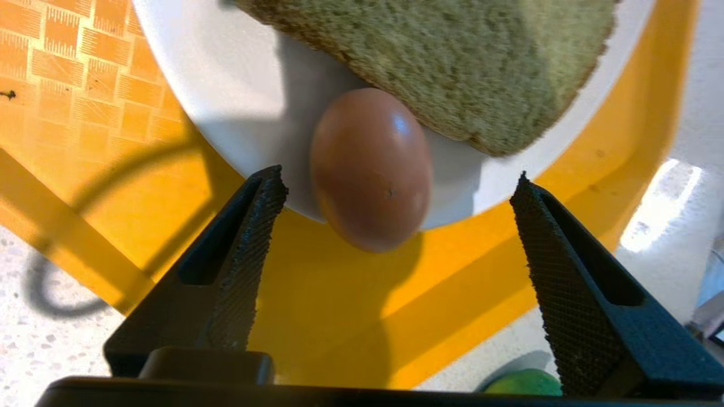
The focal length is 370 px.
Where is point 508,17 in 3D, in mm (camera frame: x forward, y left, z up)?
(126, -51, 65)

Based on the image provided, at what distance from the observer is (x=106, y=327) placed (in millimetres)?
157

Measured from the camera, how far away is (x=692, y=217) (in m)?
0.300

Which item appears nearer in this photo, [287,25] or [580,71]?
[287,25]

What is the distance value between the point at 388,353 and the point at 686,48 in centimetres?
23.0

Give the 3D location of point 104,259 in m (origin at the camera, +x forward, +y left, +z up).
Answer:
(0.133, 0.095, -0.021)

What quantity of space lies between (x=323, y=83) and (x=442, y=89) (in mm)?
44

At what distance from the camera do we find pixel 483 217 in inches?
8.35

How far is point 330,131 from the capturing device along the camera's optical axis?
0.114 m

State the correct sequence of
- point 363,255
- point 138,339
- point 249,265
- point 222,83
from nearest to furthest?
point 138,339
point 249,265
point 222,83
point 363,255

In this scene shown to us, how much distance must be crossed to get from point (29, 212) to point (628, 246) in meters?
0.357

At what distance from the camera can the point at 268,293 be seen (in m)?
0.179

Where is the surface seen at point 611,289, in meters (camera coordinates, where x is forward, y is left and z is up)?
(0.083, -0.057, -0.020)

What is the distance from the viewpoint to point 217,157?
0.455 ft

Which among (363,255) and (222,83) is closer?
(222,83)

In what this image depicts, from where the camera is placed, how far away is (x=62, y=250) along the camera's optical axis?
0.398 feet

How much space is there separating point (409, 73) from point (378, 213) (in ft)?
0.165

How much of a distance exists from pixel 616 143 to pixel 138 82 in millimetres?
254

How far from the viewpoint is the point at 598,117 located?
20.7cm

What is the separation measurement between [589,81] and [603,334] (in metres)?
0.143

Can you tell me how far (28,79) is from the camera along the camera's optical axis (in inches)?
4.21

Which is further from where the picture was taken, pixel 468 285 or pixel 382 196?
pixel 468 285

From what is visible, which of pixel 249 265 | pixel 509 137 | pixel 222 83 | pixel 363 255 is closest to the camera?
pixel 249 265
